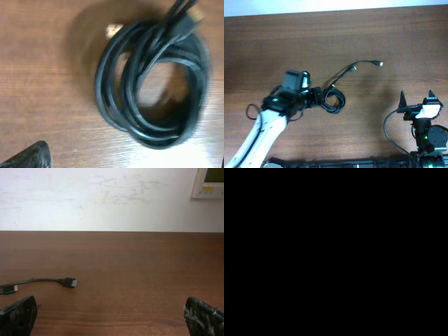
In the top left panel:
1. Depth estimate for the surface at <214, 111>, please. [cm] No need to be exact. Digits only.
25
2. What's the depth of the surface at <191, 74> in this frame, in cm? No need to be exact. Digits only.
22
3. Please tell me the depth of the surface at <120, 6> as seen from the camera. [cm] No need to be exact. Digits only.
20
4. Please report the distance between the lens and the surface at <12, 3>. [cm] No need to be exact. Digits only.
18
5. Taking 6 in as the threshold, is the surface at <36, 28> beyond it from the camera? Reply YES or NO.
YES.
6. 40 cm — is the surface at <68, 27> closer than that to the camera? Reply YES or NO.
YES.
